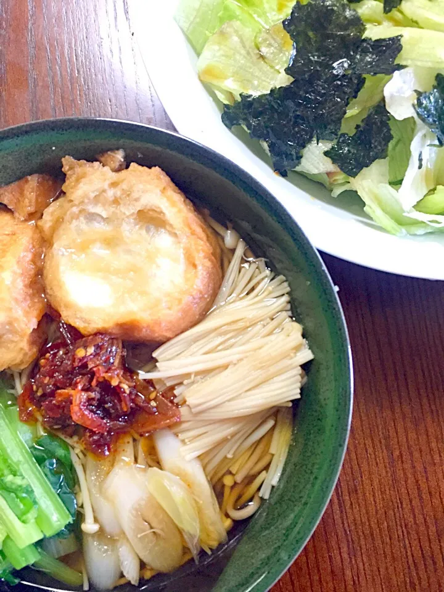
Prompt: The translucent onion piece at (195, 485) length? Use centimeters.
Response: 4.6 centimeters

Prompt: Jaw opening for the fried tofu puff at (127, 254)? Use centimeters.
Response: 6.1 centimeters

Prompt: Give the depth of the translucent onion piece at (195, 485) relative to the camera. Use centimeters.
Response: 29.0 centimeters

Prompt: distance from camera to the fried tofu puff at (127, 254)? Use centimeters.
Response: 29.2 centimeters

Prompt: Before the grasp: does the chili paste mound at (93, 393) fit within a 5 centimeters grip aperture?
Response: Yes

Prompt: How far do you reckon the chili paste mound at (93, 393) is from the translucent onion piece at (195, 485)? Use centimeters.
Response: 5.0 centimeters

